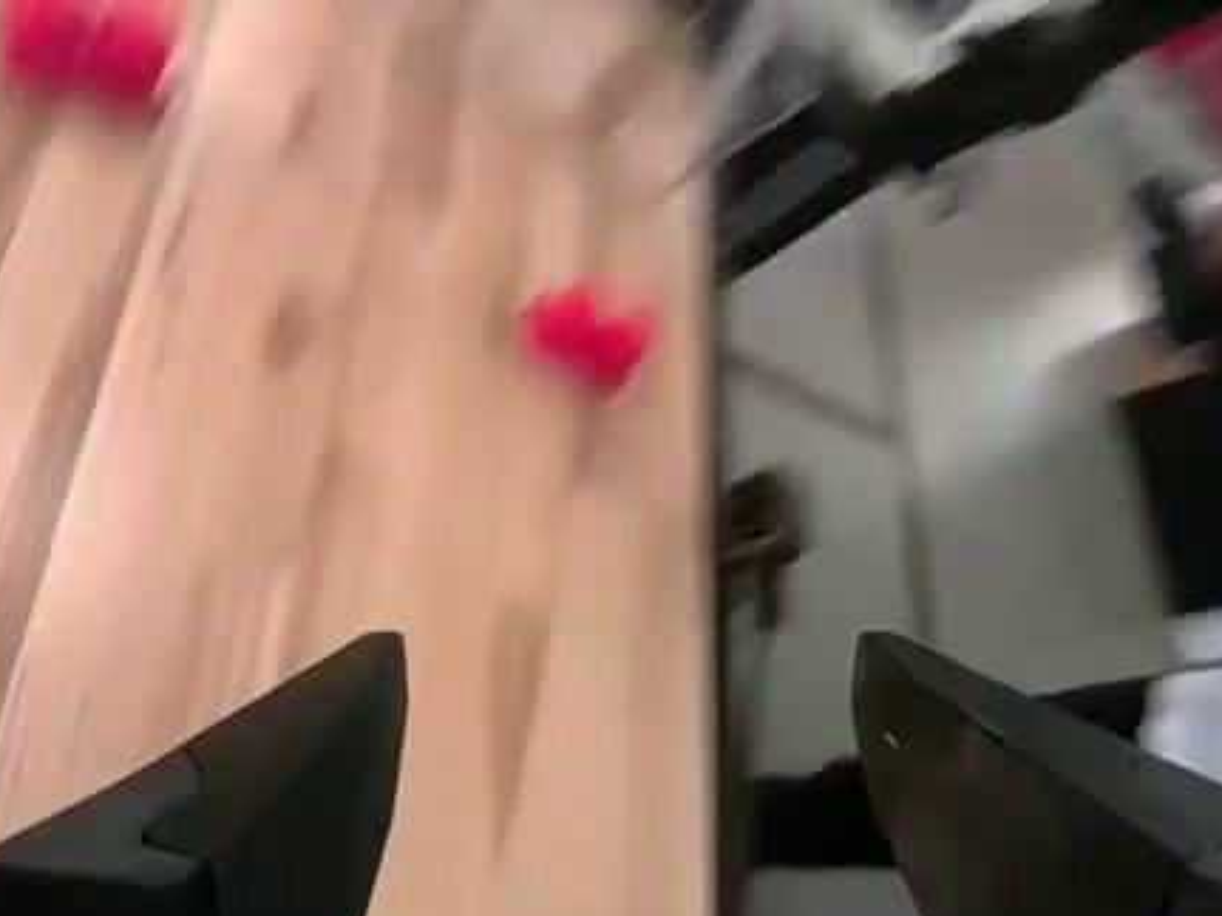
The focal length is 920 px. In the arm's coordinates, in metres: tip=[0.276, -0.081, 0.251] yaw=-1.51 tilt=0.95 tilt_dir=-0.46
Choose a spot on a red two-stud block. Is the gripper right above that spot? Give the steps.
Red two-stud block: at (596, 341)
Spot straight below the gripper: (137, 852)
Gap right in the image ~ 0.175 m
Gap up in the image ~ 0.260 m
Image right, in the arm's axes = (cos(yaw), sin(yaw)) = (cos(-1.51), sin(-1.51)) = (0.061, -0.998)
Image up, in the arm's axes = (-sin(yaw), cos(yaw)) = (0.998, 0.061)
Move = gap right * image right + gap up * image up = 0.175 * (0.061, -0.998) + 0.260 * (0.998, 0.061) = (0.270, -0.159) m
Target = tip + move = (0.276, -0.081) + (0.270, -0.159) = (0.546, -0.240) m
Length of the move = sqrt(0.270**2 + (-0.159)**2) = 0.313 m
Lined up (within 0.02 m)? 0.313 >= 0.02, so no
